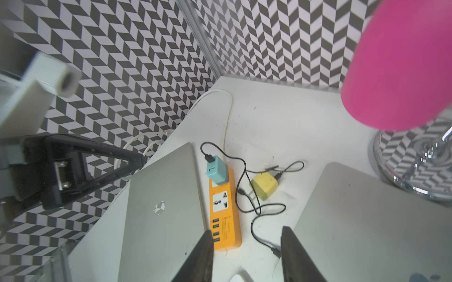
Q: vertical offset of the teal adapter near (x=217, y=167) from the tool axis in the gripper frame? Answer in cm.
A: For the arm to point straight at the teal adapter near (x=217, y=167), its up/down shift in the tool frame is 8.9 cm down.
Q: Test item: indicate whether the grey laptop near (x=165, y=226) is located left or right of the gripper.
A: I'd say left.
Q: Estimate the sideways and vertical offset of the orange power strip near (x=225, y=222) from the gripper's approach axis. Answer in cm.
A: Shift 1.2 cm to the left and 15.9 cm down.
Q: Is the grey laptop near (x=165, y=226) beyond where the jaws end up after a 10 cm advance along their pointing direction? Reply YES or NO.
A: YES
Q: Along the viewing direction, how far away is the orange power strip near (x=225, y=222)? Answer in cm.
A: Its depth is about 28.9 cm.
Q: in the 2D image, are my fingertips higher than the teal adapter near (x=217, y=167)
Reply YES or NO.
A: NO.
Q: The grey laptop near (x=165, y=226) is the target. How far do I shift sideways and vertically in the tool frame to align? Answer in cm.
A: To line the gripper up with the grey laptop near (x=165, y=226) in its own frame, it should move 14.5 cm to the left and 21.7 cm down.
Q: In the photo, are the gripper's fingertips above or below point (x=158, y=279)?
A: The gripper's fingertips appear above point (x=158, y=279) in the photo.
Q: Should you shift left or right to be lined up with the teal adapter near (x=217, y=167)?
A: Should be left.
